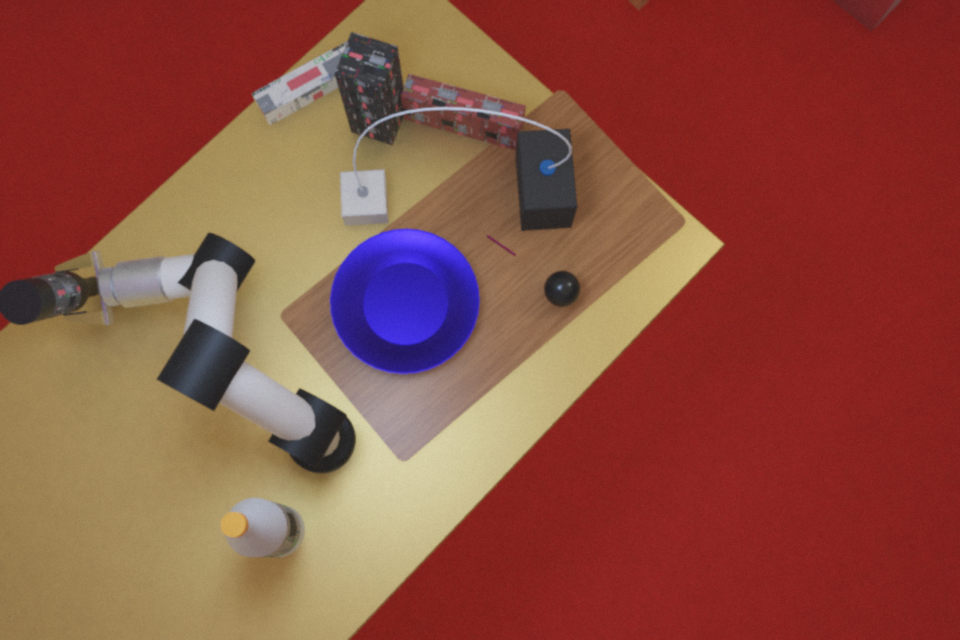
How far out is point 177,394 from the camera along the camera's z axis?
1565 millimetres

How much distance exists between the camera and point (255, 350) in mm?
1581

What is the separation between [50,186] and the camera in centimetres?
240.4

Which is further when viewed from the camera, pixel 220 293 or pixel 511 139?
pixel 511 139

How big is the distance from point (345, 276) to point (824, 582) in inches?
51.42

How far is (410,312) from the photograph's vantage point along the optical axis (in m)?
1.590

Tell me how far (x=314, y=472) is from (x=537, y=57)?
4.443 feet

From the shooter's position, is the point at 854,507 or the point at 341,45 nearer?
the point at 341,45

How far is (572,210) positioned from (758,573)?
3.561ft

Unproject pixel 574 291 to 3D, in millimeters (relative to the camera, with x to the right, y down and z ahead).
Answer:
(144, -43, 1552)

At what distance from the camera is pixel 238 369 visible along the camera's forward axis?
1221mm

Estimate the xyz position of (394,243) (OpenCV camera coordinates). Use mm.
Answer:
(-134, -120, 1602)

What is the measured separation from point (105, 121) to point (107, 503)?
48.47 inches

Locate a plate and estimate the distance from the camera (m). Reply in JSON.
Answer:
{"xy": [404, 301], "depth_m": 1.594}

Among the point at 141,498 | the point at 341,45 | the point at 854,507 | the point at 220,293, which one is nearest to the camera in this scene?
the point at 220,293

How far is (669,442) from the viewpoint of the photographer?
2277mm

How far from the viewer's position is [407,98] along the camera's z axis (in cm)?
158.3

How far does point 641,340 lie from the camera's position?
2.329m

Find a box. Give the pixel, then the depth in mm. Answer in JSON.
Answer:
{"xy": [462, 120], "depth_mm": 1603}
